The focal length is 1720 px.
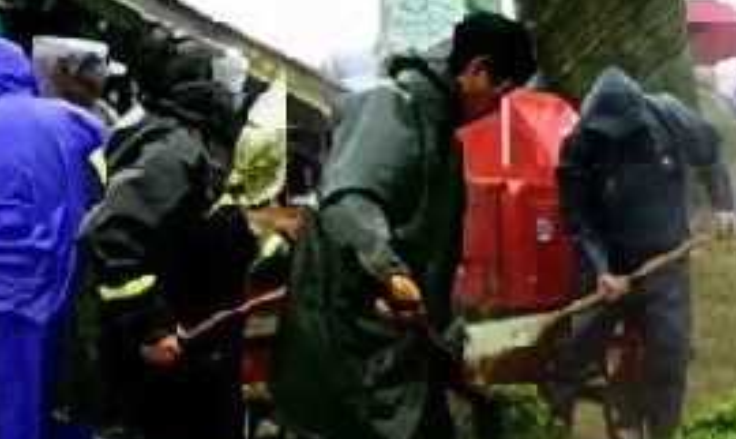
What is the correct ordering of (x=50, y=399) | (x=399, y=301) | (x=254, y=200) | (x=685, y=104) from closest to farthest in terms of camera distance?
(x=399, y=301)
(x=50, y=399)
(x=254, y=200)
(x=685, y=104)

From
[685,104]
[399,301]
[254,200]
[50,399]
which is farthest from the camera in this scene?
[685,104]

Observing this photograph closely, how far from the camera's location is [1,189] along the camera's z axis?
5.10 meters

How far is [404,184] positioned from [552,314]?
2812 millimetres

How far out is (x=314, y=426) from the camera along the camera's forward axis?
171 inches

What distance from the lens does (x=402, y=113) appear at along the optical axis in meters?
4.40

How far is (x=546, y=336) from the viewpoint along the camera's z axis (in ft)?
23.7

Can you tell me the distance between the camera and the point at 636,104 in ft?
23.6

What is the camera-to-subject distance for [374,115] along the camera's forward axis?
14.4 feet

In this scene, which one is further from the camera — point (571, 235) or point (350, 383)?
point (571, 235)

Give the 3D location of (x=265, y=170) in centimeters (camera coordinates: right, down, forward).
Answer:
(-43, -21, 730)

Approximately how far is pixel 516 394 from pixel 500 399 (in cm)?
7

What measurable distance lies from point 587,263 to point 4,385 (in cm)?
315

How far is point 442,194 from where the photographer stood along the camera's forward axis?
14.9 feet

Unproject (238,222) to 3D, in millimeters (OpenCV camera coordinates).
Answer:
(-375, 7, 5033)

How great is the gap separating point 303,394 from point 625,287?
2.96m

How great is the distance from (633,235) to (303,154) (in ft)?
6.67

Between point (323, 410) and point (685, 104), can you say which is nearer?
point (323, 410)

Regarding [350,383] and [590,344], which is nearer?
[350,383]

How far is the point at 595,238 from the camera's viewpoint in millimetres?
7204

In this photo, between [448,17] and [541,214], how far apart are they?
987mm

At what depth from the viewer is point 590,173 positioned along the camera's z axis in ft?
23.5

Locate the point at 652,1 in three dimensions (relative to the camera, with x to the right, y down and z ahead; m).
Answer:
(1.48, -1.13, 8.80)
